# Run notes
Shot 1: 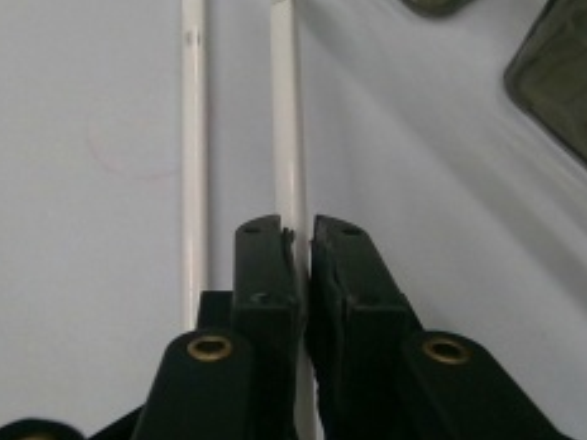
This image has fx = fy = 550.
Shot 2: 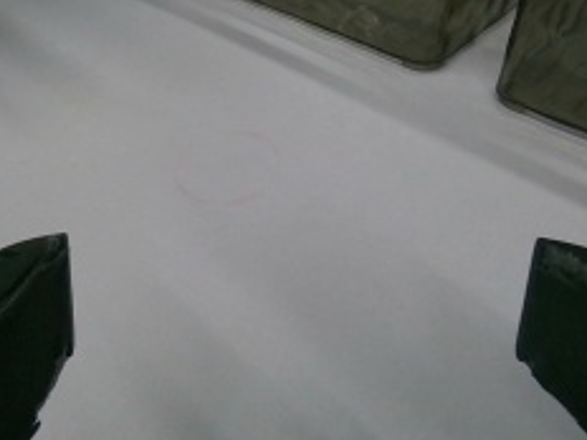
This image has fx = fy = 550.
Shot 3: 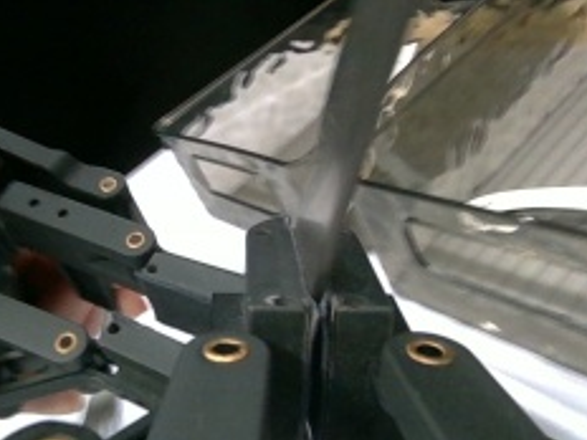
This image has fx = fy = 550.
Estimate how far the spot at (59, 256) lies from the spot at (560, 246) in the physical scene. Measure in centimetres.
14.9 cm
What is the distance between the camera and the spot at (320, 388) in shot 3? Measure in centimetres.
8.2 cm
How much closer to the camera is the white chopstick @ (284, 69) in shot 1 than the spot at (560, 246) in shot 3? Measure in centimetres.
5.5 cm
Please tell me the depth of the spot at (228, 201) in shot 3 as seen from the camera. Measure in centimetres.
35.7 cm
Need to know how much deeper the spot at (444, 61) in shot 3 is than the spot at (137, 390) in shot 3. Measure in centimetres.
17.8 cm
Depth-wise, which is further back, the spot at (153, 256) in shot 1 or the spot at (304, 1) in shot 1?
the spot at (304, 1) in shot 1
